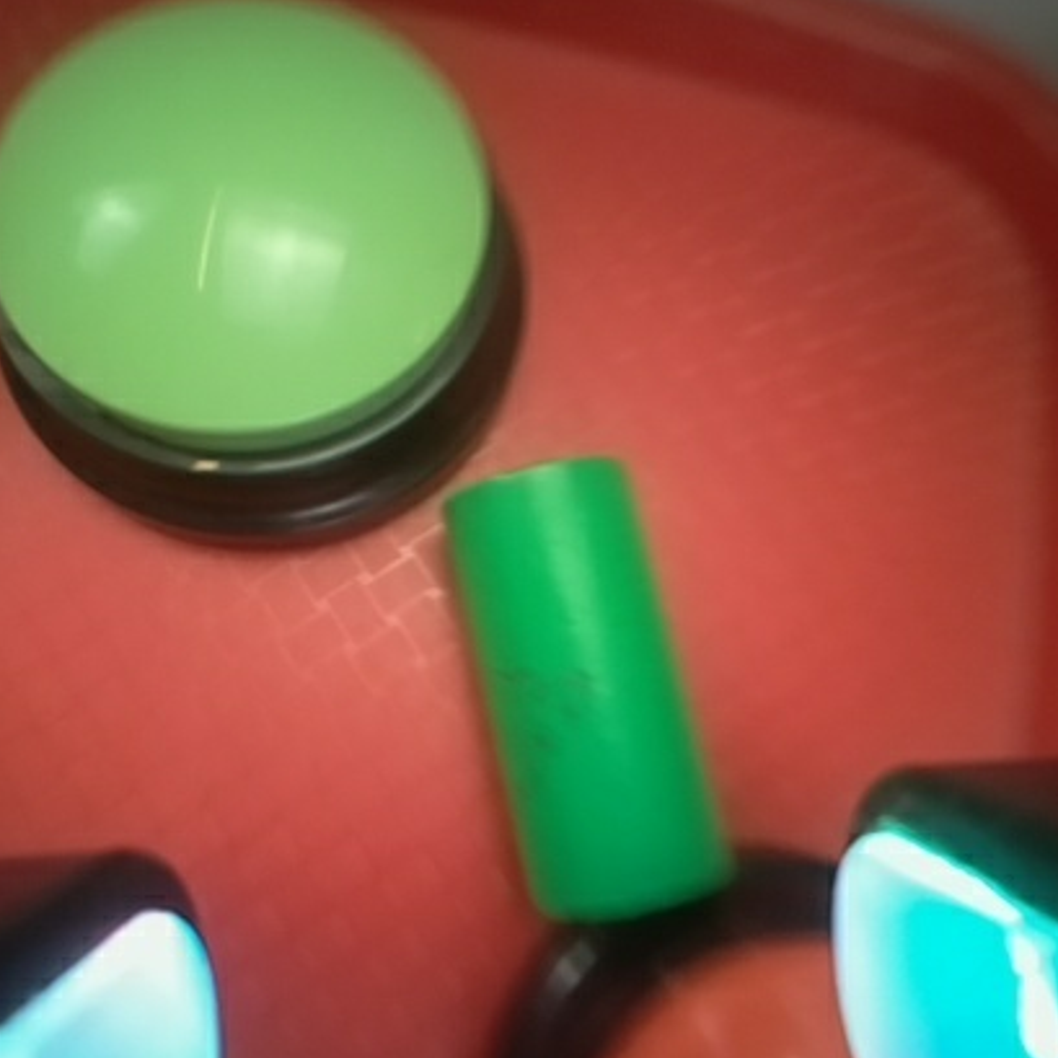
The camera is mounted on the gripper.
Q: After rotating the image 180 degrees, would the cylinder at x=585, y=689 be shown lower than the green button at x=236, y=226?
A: no
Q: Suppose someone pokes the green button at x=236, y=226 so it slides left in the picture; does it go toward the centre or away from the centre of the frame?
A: away from the centre
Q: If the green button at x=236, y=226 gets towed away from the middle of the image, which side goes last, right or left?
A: right
